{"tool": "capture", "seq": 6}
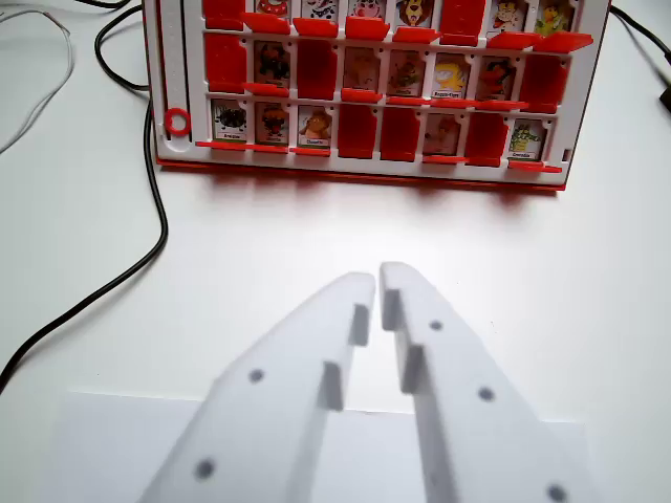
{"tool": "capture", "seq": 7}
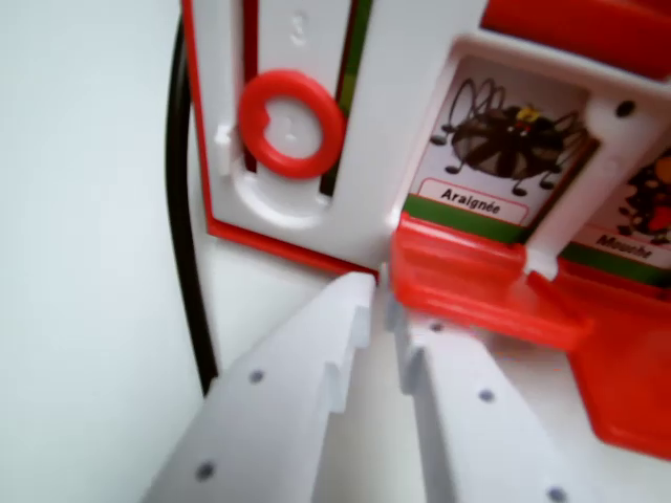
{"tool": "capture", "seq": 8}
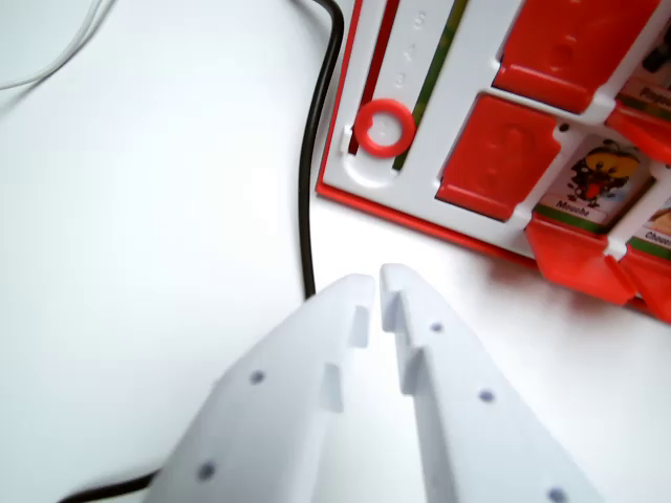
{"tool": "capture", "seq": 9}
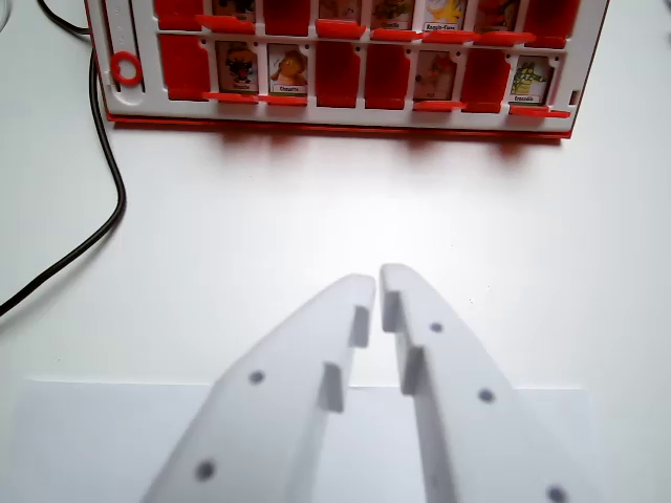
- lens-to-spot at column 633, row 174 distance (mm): 246
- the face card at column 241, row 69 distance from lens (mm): 233
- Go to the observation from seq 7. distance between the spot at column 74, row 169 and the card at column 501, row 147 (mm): 105
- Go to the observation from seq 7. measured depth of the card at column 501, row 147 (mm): 65
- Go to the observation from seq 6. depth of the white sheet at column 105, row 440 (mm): 195
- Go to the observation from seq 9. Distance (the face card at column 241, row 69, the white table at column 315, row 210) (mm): 102
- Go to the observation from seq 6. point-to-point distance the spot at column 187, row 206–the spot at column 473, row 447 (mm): 259
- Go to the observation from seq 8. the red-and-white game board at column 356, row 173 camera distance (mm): 131
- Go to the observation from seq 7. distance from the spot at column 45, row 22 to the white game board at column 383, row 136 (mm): 108
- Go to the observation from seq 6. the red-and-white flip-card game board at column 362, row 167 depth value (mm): 275
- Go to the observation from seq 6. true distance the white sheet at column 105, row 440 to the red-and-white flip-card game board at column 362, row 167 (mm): 232
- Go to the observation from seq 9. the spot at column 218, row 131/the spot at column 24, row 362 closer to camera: spot at column 24, row 362
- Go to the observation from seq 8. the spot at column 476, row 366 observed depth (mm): 63
